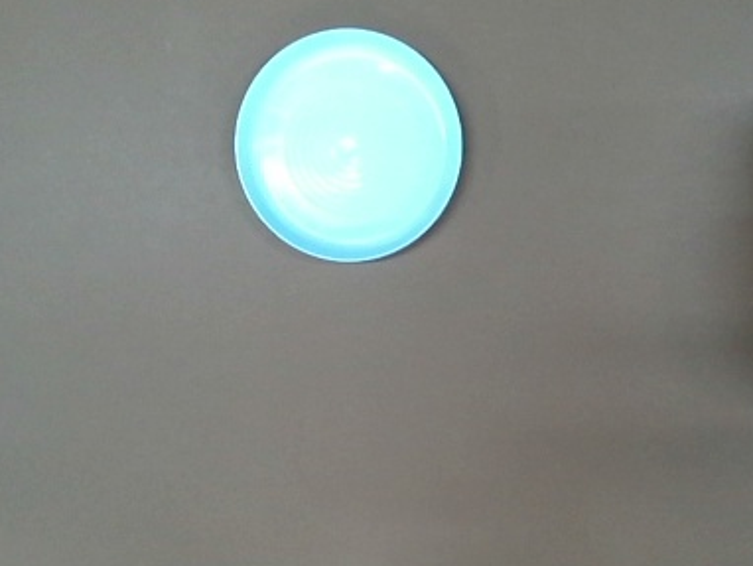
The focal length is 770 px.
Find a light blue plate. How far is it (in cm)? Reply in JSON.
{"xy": [349, 121], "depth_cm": 62.7}
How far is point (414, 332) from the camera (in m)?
0.657
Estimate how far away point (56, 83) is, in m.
0.634
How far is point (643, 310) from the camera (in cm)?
65.0
